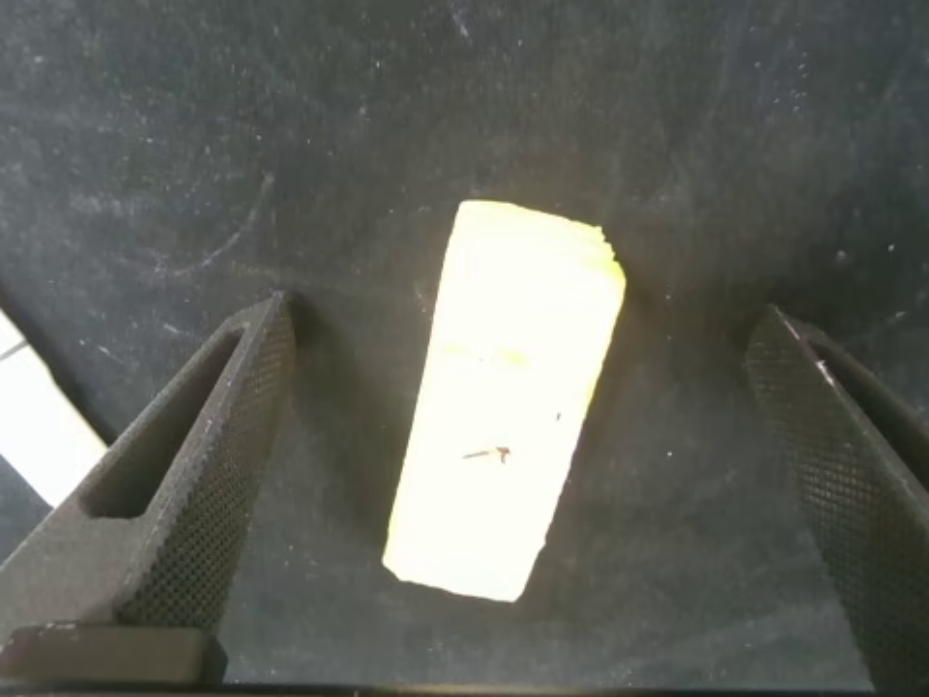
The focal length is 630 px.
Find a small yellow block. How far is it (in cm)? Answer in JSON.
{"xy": [531, 283], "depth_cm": 8.7}
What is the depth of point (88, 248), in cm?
12.2
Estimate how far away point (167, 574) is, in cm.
7.3
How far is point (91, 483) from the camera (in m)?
0.080
